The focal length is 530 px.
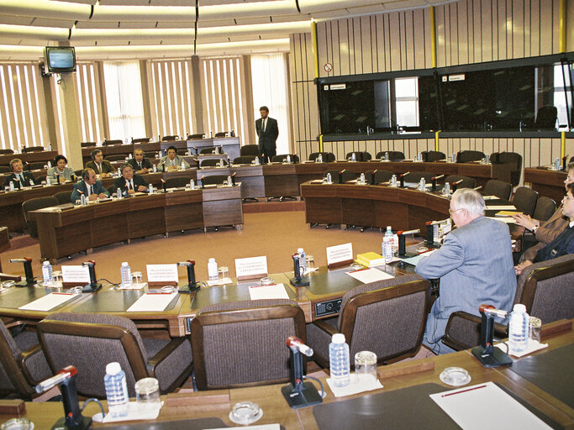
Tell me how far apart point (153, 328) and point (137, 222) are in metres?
4.74

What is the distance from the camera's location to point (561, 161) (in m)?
8.34

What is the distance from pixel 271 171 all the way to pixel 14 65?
8.45 metres

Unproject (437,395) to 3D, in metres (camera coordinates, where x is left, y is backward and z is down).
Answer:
(-0.54, -1.93, 0.65)

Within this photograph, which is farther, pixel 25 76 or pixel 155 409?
pixel 25 76

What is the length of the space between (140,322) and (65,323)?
2.92 feet

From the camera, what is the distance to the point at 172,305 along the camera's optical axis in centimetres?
330

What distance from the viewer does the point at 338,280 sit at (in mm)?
3548

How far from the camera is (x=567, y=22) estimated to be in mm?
8954

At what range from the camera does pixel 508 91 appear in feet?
32.5

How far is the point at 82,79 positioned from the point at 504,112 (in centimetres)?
1102

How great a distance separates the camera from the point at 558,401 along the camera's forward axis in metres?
1.85

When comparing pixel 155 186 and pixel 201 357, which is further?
pixel 155 186

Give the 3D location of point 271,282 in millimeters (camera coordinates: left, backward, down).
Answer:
(108, -3625, 459)

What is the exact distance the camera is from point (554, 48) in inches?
361

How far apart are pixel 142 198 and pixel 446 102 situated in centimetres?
639

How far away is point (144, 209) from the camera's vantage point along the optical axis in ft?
27.1

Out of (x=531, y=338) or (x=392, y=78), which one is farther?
(x=392, y=78)

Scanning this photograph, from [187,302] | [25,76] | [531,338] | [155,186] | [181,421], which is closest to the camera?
[181,421]

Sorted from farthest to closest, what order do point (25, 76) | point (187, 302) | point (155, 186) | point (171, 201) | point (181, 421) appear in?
point (25, 76) > point (155, 186) > point (171, 201) > point (187, 302) > point (181, 421)

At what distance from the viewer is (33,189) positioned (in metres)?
8.98

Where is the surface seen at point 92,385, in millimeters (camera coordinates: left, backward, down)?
(936, -2582, 821)

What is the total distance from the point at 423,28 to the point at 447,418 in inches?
412
